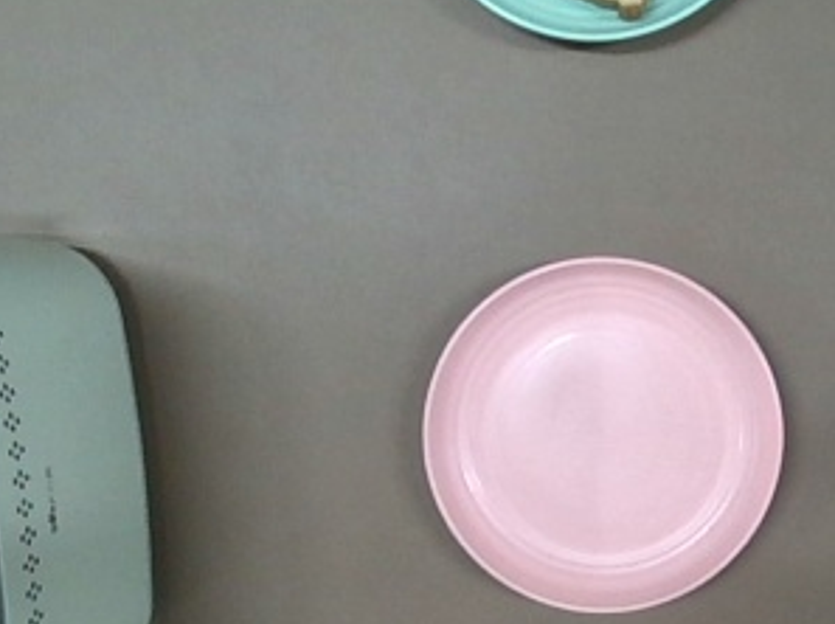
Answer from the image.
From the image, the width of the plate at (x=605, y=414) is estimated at 202 millimetres.
